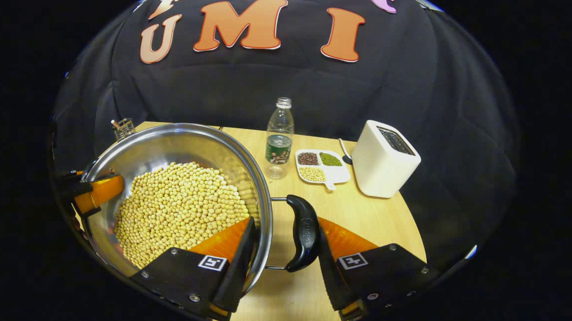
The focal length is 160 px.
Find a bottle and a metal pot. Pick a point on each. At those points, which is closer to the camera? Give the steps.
Bottle: pixel (280, 129), depth ≈ 32.8 cm
Metal pot: pixel (174, 142), depth ≈ 20.5 cm
Depths: 20.5 < 32.8
Closer to the camera: metal pot
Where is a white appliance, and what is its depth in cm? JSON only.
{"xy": [386, 159], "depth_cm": 30.0}
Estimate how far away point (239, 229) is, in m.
0.111
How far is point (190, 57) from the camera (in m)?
0.462
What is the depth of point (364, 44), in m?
0.434
